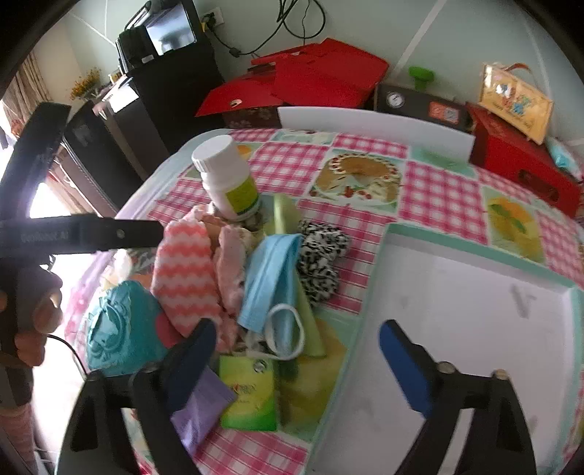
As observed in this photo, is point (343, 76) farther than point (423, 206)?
Yes

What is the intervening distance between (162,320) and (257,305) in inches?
3.66

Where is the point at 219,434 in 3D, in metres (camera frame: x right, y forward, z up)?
(-0.068, 0.146, -0.157)

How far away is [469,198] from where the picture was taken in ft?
0.759

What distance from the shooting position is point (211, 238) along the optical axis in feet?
0.647

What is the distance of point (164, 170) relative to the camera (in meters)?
0.402

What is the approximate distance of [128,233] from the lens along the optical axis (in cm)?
10.9

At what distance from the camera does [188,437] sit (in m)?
0.132

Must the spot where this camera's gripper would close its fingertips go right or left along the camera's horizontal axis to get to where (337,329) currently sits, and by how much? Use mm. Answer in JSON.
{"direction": "right", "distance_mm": 35}

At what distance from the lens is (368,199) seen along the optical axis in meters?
0.258

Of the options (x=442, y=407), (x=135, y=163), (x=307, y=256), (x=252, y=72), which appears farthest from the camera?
(x=135, y=163)

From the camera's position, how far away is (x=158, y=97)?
17.24 inches

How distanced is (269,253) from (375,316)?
0.338 feet

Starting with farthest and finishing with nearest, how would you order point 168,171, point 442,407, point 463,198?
point 168,171 > point 463,198 > point 442,407

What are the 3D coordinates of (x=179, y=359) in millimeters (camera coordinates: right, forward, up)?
(-45, 71, -39)

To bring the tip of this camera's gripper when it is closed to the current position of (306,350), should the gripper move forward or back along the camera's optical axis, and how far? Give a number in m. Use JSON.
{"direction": "forward", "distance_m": 0.034}

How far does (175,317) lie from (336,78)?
454mm

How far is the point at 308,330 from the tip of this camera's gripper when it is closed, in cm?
4.4

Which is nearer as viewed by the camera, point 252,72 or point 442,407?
point 442,407

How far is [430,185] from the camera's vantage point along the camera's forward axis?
254mm

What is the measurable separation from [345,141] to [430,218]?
0.197 m

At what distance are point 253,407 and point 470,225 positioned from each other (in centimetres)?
29.7

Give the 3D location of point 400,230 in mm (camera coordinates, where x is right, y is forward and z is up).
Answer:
(99, 196, 26)

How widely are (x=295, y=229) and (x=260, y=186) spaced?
0.131m

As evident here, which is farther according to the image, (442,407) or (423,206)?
(423,206)

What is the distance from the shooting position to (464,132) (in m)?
0.274

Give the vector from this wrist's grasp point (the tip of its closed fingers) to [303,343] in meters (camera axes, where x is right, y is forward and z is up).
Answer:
(0.004, 0.021, -0.024)
